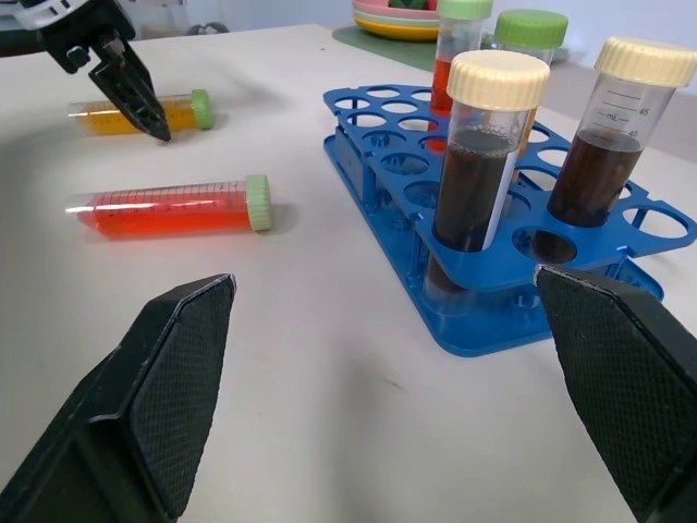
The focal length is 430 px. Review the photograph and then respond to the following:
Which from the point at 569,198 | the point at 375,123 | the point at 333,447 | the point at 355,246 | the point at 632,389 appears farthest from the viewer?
the point at 375,123

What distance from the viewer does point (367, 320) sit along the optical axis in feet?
0.661

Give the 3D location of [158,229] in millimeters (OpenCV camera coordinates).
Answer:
(-108, -18, 250)

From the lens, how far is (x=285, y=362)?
0.594 feet

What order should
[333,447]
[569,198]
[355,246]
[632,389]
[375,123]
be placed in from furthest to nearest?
1. [375,123]
2. [355,246]
3. [569,198]
4. [333,447]
5. [632,389]

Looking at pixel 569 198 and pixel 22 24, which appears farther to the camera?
pixel 22 24

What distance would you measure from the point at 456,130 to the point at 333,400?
0.111 meters

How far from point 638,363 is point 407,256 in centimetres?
16.9

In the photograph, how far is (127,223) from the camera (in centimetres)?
24.5

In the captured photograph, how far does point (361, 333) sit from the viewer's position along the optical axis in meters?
0.195

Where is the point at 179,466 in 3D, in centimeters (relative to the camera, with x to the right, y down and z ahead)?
(-2.6, 3.3, 6.9)

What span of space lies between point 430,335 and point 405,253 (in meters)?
0.056

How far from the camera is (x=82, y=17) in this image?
0.290 meters

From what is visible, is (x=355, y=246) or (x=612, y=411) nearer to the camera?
(x=612, y=411)

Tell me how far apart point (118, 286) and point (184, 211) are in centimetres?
5.5

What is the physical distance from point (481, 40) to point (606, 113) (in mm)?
146

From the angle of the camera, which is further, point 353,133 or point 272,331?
point 353,133

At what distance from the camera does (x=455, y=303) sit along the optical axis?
0.193m

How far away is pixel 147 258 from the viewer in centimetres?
23.6

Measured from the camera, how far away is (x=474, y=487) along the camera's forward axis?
140 millimetres

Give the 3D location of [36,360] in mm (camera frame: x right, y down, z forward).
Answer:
(-129, 42, 179)

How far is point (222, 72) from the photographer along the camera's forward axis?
524 millimetres

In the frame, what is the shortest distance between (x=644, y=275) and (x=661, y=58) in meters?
0.119
